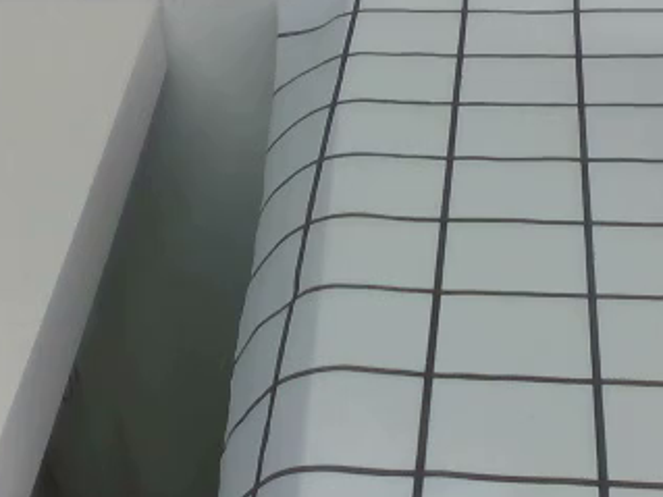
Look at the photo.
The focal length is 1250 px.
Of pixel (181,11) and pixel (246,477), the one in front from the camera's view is pixel (246,477).
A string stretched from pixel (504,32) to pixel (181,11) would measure 154 millimeters.
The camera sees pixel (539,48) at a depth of 523 millimeters.
